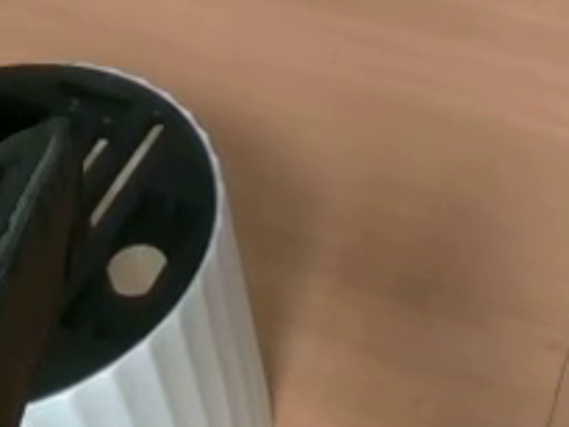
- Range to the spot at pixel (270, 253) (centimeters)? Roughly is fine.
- I'd say 56 centimeters.
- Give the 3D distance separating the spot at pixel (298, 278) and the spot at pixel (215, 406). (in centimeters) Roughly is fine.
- About 20 centimeters apart.
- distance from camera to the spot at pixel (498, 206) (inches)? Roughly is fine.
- It's roughly 23 inches from the lens.
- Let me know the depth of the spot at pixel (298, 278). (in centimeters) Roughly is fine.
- 55 centimeters from the camera.
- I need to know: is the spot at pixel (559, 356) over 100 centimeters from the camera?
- no
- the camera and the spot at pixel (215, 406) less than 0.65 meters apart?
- yes
